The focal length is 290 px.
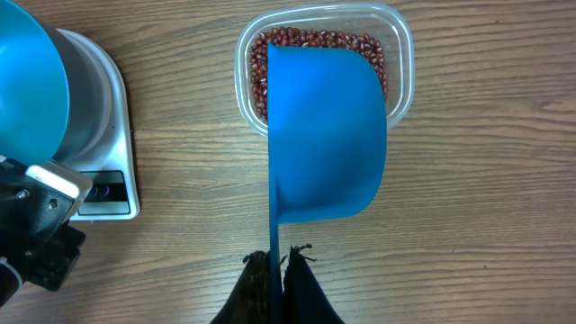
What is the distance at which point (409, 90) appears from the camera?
0.851 feet

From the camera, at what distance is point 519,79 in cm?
32.0

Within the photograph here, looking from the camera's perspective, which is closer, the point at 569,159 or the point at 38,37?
the point at 38,37

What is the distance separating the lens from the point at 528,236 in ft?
1.12

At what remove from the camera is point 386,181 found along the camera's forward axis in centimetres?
34.1

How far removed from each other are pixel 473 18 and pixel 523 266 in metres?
0.29

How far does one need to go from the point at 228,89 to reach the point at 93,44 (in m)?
0.16

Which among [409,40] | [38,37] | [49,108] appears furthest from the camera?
[49,108]

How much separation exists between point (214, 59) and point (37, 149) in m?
0.22

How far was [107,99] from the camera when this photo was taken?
315 millimetres

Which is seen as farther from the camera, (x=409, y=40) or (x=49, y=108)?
(x=49, y=108)

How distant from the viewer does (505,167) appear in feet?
1.09

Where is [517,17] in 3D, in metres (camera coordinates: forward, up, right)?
(0.313, 0.155, 0.250)

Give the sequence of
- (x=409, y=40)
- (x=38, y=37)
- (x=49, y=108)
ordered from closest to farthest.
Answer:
(x=409, y=40), (x=38, y=37), (x=49, y=108)

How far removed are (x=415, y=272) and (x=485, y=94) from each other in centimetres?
22.2

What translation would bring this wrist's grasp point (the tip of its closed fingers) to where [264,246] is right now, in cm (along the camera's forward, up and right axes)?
(26.6, -7.1, -2.6)

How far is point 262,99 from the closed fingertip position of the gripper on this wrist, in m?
0.21

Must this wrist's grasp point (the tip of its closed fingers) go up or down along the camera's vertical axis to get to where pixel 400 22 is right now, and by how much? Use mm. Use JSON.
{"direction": "up", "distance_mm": 155}

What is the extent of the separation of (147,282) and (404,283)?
0.33 meters

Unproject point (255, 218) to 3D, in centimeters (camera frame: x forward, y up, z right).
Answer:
(35.8, -7.1, -3.7)

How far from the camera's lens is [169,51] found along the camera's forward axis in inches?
13.33

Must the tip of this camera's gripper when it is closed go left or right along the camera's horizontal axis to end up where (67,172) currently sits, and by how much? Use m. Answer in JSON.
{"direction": "left", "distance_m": 0.181}

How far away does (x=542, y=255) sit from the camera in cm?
34.2

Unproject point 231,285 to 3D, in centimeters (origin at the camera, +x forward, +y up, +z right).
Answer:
(37.0, -15.9, -6.8)

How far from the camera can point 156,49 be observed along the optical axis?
0.34m

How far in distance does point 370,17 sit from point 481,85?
0.531 feet
